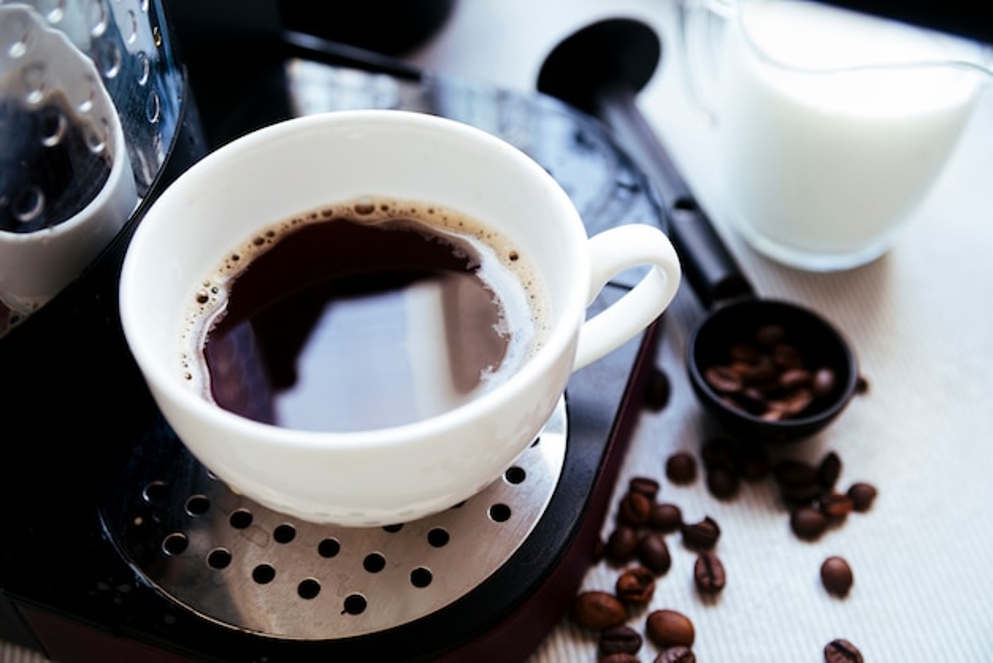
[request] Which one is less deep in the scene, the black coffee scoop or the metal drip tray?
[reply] metal drip tray
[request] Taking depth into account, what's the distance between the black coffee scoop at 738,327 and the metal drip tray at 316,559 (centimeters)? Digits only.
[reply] 14.9
